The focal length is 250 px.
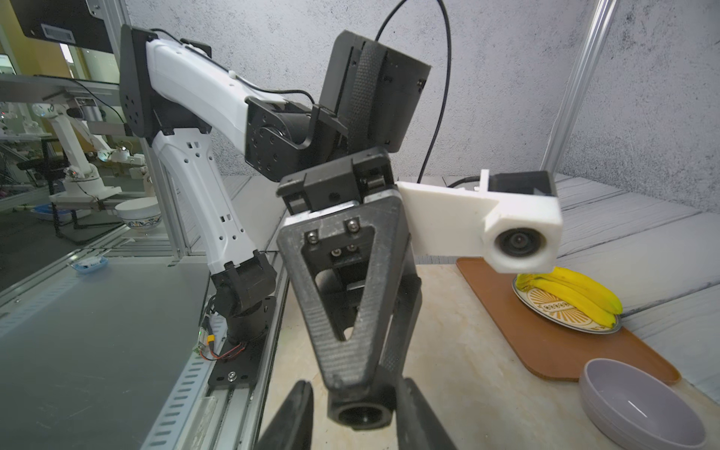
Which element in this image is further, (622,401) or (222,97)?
(622,401)

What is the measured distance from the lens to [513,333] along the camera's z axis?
483 millimetres

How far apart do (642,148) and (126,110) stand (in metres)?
0.911

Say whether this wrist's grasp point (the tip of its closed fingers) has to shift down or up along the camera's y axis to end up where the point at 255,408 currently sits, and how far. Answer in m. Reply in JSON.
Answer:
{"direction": "down", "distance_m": 0.165}

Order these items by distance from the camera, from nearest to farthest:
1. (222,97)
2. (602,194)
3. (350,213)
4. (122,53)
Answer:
1. (350,213)
2. (222,97)
3. (122,53)
4. (602,194)

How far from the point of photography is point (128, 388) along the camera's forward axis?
0.354m

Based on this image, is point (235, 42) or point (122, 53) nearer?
point (122, 53)

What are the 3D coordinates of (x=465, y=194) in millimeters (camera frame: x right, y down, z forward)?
(55, -21, 126)

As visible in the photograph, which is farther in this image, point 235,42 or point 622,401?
point 235,42

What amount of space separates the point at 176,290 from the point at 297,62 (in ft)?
1.730

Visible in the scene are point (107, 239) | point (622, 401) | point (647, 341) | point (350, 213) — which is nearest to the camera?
point (350, 213)

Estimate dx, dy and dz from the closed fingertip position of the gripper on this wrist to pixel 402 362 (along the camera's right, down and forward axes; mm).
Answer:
(21, 3, 24)

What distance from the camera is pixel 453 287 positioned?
61.1cm

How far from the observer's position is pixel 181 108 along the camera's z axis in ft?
1.071

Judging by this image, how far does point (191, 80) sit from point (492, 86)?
0.637 metres

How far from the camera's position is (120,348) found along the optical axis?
0.408 meters

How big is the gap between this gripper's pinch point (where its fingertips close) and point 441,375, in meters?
0.373

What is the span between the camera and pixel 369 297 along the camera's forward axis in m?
0.097

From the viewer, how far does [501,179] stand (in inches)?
5.19

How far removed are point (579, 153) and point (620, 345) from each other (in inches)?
16.84

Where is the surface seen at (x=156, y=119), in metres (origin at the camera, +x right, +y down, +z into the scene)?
(-0.251, -0.142, 0.318)

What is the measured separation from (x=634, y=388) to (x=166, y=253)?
95.6 centimetres

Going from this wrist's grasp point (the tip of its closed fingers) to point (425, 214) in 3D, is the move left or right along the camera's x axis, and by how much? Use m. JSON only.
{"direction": "right", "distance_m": 0.037}

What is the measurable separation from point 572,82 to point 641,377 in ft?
1.955

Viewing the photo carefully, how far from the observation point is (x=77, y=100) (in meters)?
0.609

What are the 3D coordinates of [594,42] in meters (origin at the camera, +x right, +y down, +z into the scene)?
(0.528, -0.407, 0.558)

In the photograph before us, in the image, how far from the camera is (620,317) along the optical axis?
0.511m
